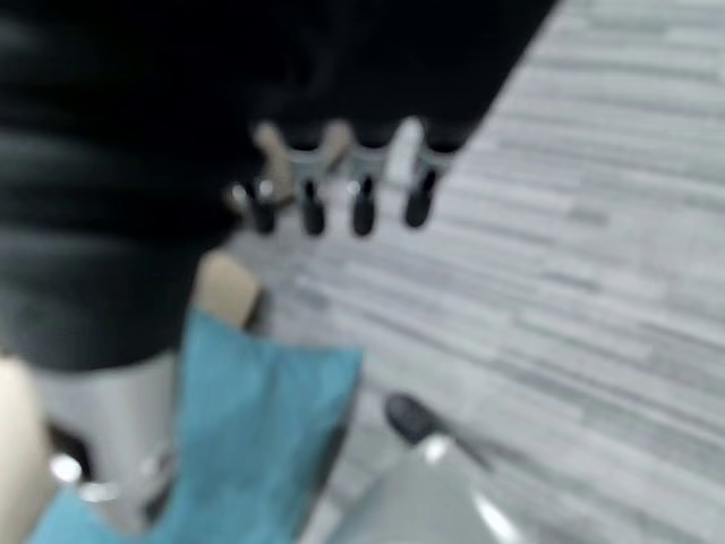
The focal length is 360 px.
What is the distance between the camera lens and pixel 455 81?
73 mm

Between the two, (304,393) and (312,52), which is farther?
(304,393)

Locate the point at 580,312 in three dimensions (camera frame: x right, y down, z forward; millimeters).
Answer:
(381, 37, 581)

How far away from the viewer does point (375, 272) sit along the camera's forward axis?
0.725 m

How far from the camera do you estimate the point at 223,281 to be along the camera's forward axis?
760 mm

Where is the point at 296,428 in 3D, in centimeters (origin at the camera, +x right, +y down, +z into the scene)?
(-7.4, 20.9, 53.6)

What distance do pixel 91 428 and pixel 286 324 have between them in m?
0.659

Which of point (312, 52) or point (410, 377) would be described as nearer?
point (312, 52)

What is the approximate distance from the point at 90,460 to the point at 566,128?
0.868 metres

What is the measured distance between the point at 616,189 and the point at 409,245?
1.217 feet

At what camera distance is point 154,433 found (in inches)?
4.12

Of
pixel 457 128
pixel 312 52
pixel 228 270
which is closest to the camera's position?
pixel 312 52

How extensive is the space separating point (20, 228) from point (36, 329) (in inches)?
0.94

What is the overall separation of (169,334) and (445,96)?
8.3cm

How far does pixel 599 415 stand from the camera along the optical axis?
0.527 metres

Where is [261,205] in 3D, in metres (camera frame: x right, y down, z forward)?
(-0.038, -0.038, 0.161)

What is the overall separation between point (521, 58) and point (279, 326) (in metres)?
0.716

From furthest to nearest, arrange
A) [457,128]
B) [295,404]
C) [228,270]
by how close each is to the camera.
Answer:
[228,270], [295,404], [457,128]

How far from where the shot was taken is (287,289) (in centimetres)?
78.8

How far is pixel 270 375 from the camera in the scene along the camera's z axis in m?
0.524

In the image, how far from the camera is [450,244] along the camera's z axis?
693 mm

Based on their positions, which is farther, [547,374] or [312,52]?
[547,374]

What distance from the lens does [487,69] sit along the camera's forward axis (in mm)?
72
